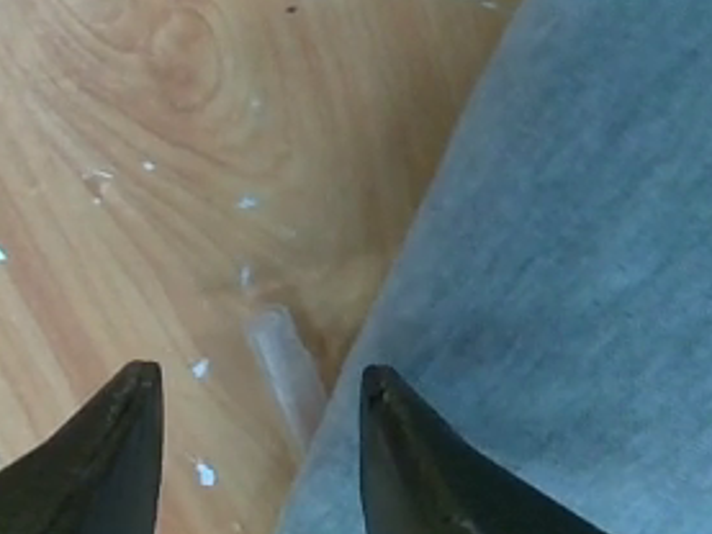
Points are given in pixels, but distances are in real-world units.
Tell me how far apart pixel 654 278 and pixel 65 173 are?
86mm

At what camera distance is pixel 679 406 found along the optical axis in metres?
0.14

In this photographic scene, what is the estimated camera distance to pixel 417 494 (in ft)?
0.32

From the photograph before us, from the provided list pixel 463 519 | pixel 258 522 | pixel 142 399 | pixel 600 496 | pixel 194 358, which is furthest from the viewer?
pixel 258 522

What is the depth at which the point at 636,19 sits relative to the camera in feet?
0.38

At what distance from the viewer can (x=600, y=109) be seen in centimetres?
12.2

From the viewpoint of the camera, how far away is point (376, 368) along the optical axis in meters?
0.14

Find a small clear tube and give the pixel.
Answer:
(281,358)

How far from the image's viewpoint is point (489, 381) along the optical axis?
14.0 cm

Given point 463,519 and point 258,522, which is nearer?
point 463,519

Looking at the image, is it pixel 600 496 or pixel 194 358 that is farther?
pixel 194 358

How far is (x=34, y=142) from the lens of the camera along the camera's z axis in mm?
147

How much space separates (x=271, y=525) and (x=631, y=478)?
7.9 centimetres

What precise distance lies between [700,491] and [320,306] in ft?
0.21

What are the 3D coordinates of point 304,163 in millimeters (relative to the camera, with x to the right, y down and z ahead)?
(-8, -16, 151)

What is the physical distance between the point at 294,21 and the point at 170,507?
3.98 inches

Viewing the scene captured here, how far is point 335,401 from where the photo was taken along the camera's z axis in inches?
6.36

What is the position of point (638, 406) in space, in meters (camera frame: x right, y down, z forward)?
(0.038, 0.019, 0.138)
